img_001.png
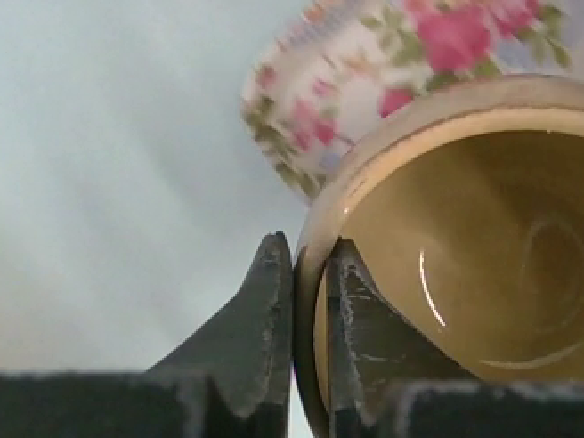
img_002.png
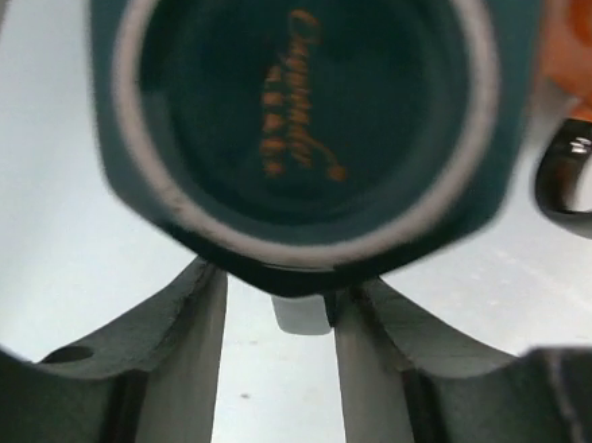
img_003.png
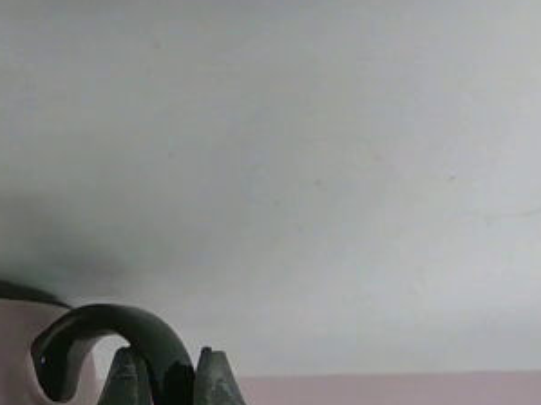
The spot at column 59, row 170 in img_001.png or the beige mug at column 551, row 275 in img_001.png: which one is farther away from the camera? spot at column 59, row 170 in img_001.png
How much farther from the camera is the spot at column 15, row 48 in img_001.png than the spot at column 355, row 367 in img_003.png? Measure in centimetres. 5.8
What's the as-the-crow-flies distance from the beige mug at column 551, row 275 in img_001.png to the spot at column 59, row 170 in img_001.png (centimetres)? 20.8
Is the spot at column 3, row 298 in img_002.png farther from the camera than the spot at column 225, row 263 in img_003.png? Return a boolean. true
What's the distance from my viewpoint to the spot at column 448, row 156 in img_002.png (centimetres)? 7.5
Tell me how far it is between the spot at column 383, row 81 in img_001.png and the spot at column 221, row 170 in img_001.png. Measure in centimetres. 7.2
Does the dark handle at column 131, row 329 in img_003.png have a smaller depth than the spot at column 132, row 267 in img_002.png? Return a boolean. true
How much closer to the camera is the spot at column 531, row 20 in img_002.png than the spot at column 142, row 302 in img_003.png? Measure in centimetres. 10.6
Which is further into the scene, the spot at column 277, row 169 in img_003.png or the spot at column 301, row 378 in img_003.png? spot at column 301, row 378 in img_003.png
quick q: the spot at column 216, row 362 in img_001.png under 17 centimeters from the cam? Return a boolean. true
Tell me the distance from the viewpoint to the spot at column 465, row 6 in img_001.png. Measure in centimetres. 23.3
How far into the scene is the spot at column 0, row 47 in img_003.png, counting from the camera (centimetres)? 8.6
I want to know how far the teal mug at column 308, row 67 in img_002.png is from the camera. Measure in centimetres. 7.9
